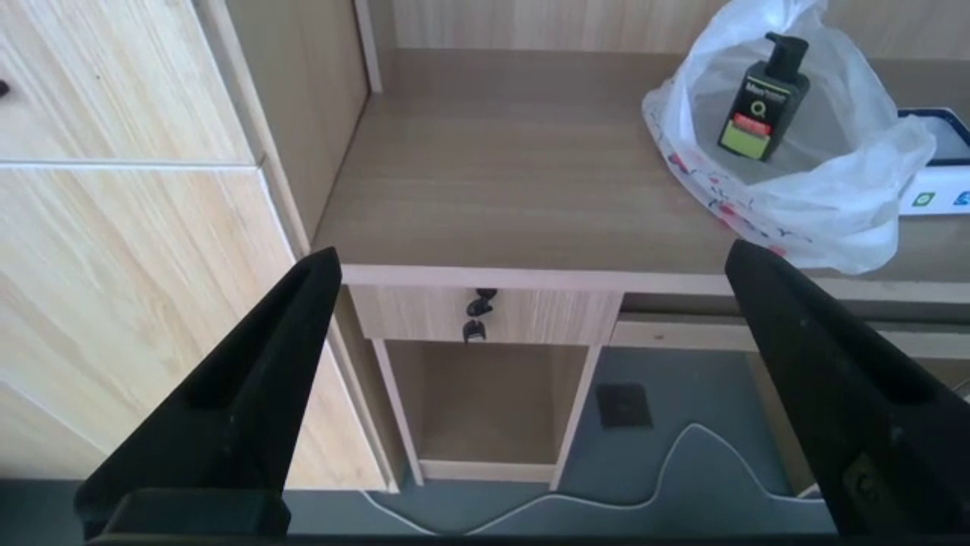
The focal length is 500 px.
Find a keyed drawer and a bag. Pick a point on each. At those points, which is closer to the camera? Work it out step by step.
Keyed drawer: at (556, 317), depth ≈ 54.8 cm
Bag: at (810, 203), depth ≈ 42.5 cm
Depths: 42.5 < 54.8
Closer: bag
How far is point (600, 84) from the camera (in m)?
0.69
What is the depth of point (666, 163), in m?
0.58
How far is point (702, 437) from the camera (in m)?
1.07
